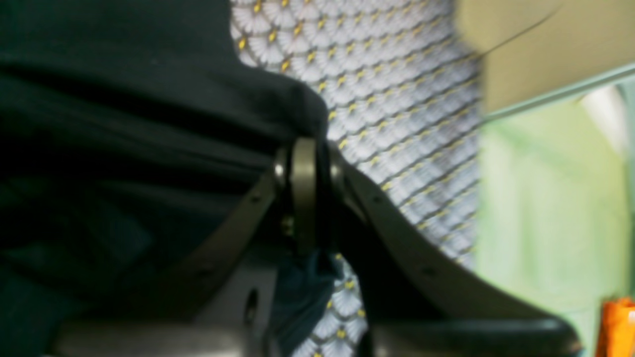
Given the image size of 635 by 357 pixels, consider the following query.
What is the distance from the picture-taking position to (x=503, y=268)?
0.341 m

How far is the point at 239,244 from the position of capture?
66 mm

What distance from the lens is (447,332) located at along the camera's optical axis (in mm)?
38

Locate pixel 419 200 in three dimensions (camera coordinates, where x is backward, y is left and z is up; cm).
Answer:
(-28.4, -10.6, -2.2)

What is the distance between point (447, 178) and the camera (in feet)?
1.019

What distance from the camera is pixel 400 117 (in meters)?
0.296

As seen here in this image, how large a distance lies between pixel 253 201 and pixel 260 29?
7.79 inches

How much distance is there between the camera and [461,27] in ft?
1.287

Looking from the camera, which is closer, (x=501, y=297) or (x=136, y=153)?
(x=501, y=297)

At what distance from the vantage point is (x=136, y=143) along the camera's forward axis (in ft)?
0.498

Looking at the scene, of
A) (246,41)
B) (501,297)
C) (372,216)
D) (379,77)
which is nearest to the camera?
(501,297)

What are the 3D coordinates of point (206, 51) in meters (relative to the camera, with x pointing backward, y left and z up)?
(-0.188, 0.078, 0.088)

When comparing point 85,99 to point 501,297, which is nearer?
point 501,297

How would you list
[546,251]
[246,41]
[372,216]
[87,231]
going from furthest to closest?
[546,251] → [246,41] → [87,231] → [372,216]

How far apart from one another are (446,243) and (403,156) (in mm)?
107

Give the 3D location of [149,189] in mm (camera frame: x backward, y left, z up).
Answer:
(-155, 97, -6)

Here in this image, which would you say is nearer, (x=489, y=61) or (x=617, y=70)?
(x=617, y=70)

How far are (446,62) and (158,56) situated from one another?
13.27 inches

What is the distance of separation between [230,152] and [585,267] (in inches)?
24.19

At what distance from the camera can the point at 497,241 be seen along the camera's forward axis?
34.1 centimetres

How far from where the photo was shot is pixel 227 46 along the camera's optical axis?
207 millimetres

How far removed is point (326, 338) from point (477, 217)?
0.231m

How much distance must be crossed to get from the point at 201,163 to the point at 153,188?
0.098 feet
